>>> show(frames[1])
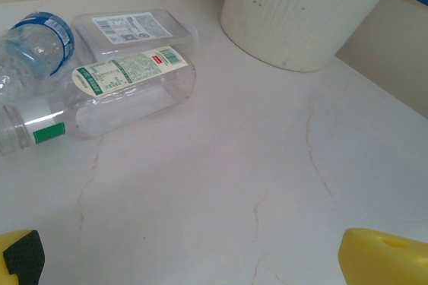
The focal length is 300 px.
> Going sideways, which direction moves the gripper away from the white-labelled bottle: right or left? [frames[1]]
Right.
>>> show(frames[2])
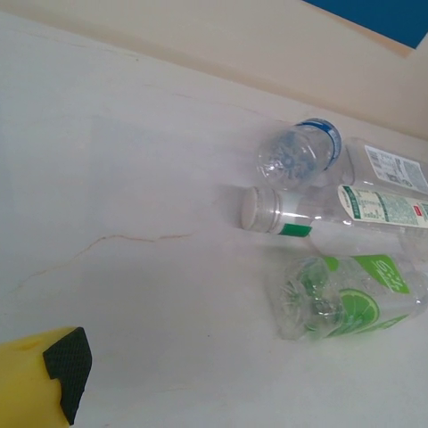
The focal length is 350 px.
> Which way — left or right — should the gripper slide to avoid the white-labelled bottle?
Left.
